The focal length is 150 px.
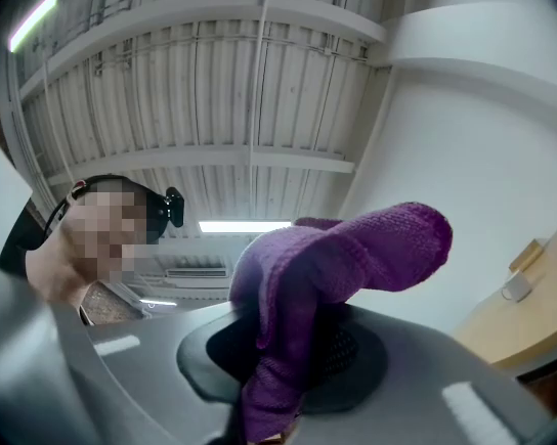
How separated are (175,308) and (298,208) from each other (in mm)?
4526

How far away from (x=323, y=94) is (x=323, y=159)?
0.763 metres

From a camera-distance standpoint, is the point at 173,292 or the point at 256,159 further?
the point at 173,292

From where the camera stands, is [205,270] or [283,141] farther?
[205,270]

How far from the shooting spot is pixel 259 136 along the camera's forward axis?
67.81 inches

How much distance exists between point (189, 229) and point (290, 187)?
6.272 feet

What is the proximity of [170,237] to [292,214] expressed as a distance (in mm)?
2368

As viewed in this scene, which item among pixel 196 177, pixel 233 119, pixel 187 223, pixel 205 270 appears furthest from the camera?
pixel 205 270

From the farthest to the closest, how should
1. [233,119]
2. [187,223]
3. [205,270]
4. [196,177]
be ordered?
[205,270], [187,223], [196,177], [233,119]

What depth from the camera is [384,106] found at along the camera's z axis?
3.929 feet

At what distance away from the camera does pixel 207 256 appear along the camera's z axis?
318.4cm

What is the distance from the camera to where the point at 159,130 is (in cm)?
147.7

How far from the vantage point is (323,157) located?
70.74 inches

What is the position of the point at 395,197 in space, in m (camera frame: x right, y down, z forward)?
(1.199, -0.254, 1.341)

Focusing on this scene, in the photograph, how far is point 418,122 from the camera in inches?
36.90

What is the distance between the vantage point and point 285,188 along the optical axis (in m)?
2.268

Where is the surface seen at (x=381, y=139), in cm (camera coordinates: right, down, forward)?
(115.4, -94.6, 142.5)

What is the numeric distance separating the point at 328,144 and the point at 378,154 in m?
0.652

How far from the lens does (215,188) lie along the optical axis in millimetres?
2136

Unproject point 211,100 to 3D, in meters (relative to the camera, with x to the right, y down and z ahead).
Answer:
(-0.747, -1.321, 1.374)

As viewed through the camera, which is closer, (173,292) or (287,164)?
(287,164)

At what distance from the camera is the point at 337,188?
86.43 inches

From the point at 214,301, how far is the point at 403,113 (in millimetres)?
5626
